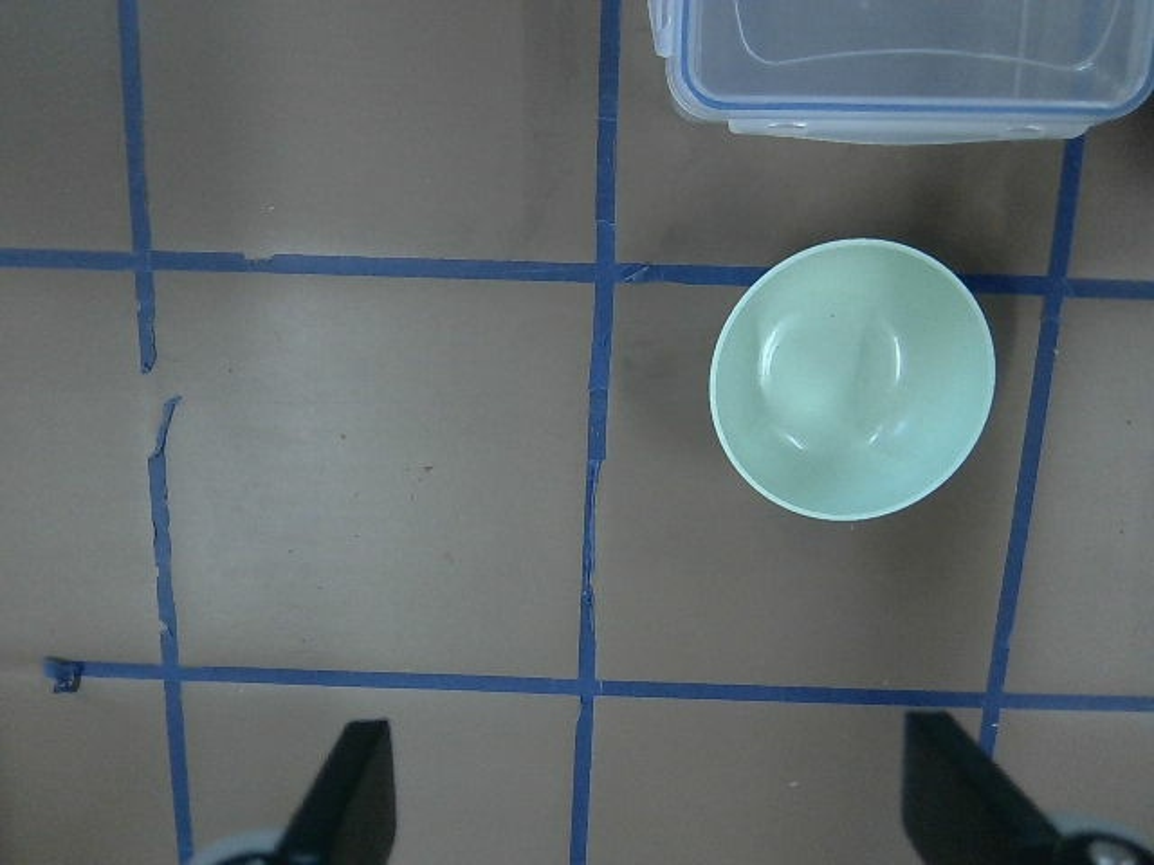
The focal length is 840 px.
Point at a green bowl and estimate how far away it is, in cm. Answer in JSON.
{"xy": [851, 373], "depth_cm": 44.5}
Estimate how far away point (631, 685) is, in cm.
49.1
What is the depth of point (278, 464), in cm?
46.5
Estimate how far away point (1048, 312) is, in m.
0.443
